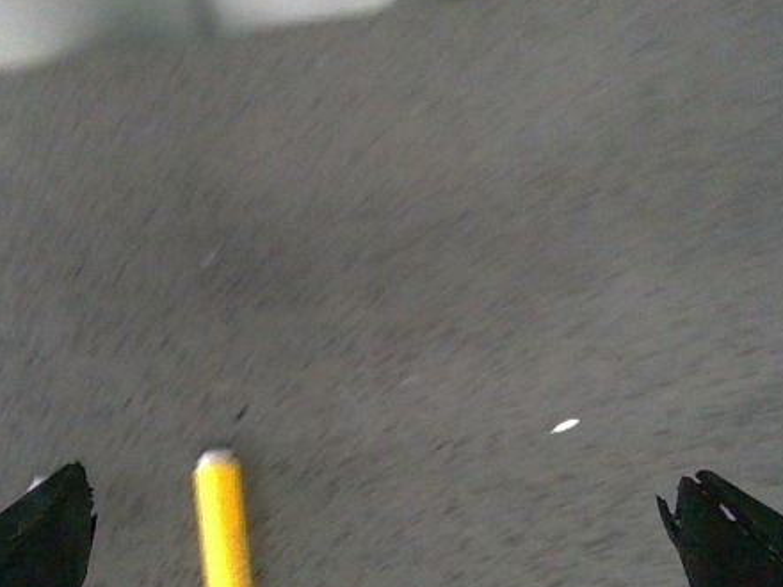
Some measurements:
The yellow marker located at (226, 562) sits 0.153 m from the gripper's fingertips.
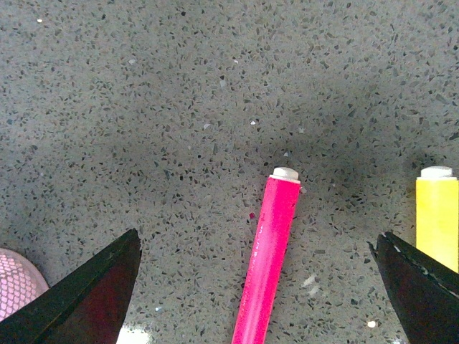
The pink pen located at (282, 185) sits 0.039 m from the gripper's fingertips.
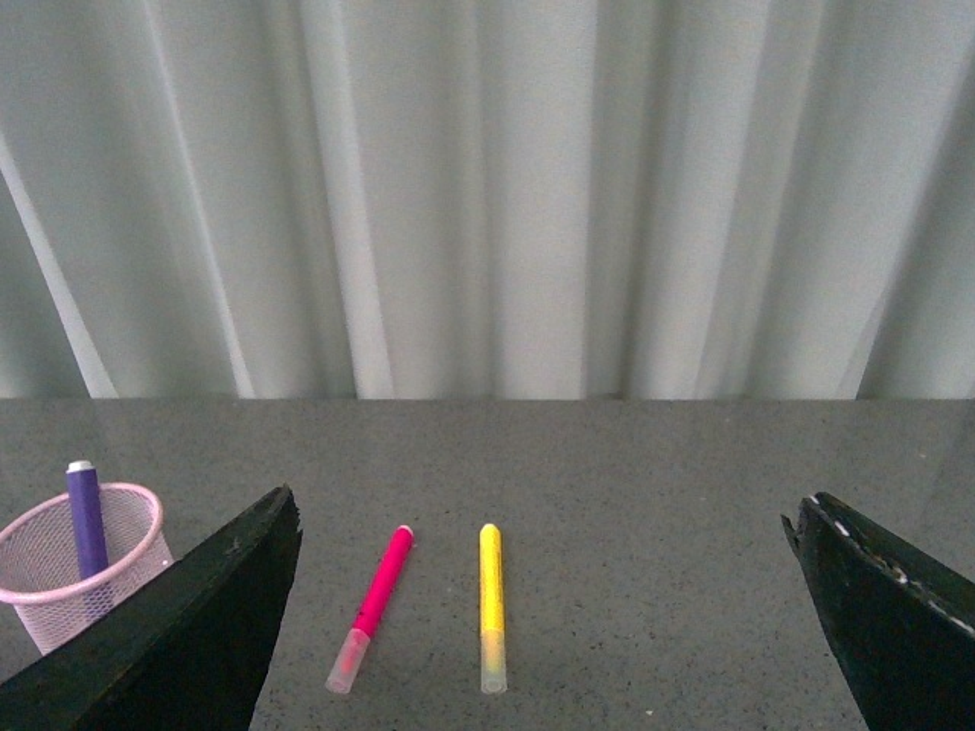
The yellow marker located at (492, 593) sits 0.331 m from the gripper's fingertips.
